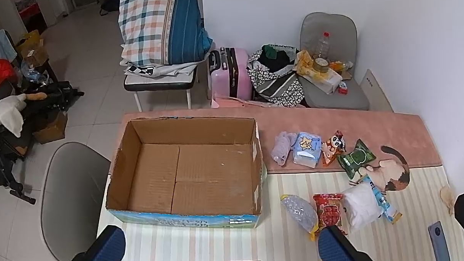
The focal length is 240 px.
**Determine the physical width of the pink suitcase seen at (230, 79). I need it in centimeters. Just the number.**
20

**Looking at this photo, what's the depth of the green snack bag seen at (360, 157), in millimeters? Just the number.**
605

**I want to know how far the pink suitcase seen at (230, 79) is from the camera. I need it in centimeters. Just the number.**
121

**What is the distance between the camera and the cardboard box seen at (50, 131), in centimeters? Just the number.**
155

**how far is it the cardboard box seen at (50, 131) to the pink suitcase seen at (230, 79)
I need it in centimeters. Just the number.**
151

